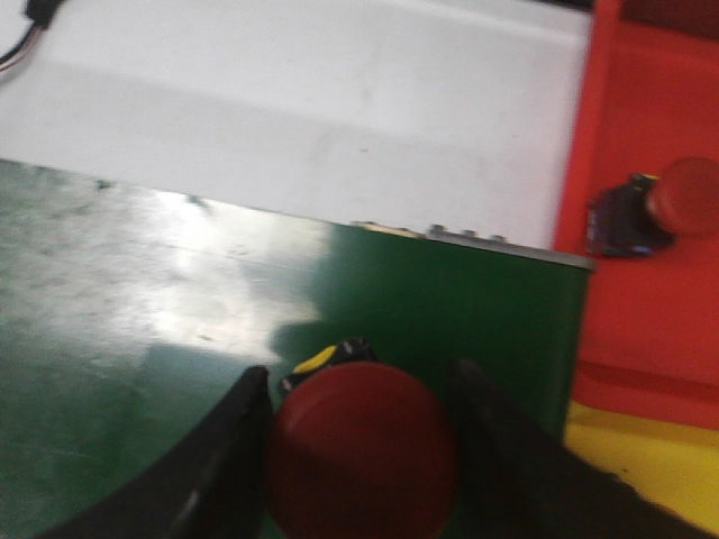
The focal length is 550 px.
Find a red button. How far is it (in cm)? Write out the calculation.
Position in the image: (363, 450)
Endpoints: (271, 438), (454, 438)
Size in the image = 454 − 271 = 183 px
Real size ≈ 3.4 cm
Depth = focal length × real size / size in the image = 550 × 3.4 / 183 = 10.2 cm
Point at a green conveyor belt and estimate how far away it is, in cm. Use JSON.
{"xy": [145, 337], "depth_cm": 22.6}
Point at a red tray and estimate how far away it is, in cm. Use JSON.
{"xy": [652, 303], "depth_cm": 31.4}
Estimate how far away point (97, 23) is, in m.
0.320
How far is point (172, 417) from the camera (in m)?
0.222
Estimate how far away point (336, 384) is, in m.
0.105
